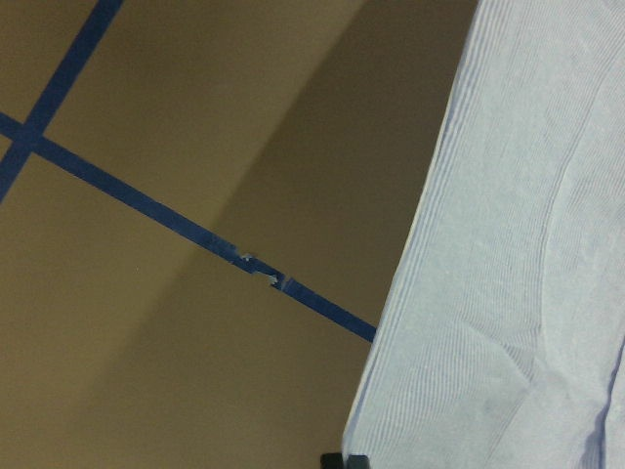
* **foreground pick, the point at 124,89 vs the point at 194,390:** The point at 124,89.
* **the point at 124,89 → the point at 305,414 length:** 22 cm.
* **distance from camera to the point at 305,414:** 30 cm.
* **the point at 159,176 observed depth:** 25 cm.
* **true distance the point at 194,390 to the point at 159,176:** 13 cm.
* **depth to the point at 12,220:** 24 cm.
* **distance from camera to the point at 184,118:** 25 cm.
